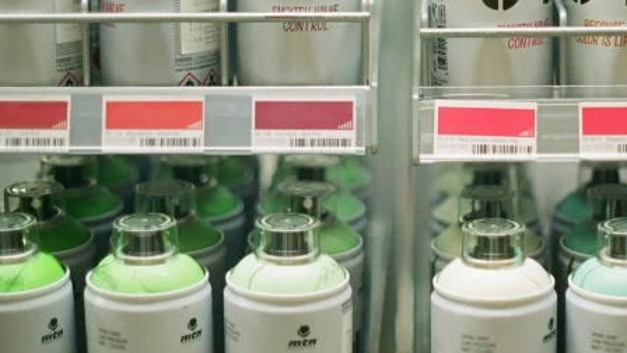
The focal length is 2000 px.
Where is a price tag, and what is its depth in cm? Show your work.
Position in the image: (304, 125)
Endpoints: (254, 123), (354, 125)
Size in pixels = sqrt((354 - 254)^2 + (125 - 123)^2) = 100 px
Actual size ≈ 5.2 cm
Depth = focal length * actual size / size in pixels = 2000 * 5.2 / 100 = 104.0 cm
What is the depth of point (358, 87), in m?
1.039
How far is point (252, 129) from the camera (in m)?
1.031
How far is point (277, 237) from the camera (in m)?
1.061
